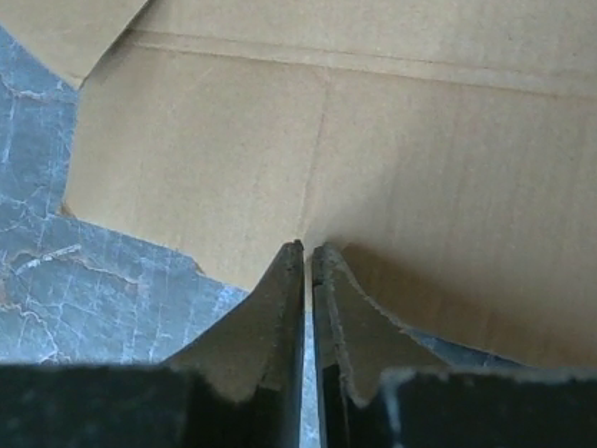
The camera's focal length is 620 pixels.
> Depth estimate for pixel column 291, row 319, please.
3.8 inches.
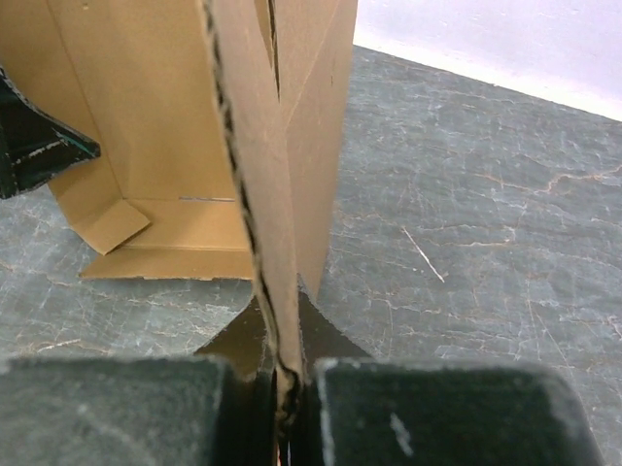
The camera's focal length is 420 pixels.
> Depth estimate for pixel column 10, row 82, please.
9.6 inches.
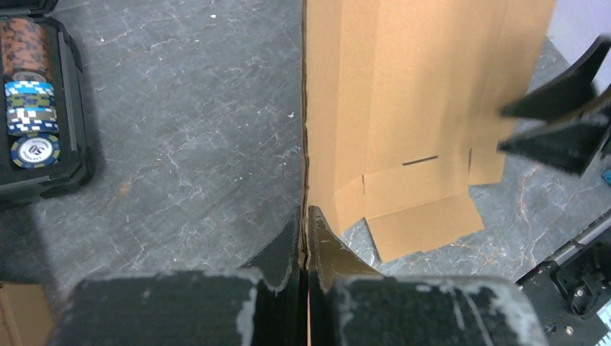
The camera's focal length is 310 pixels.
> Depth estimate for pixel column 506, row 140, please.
13.5 inches.
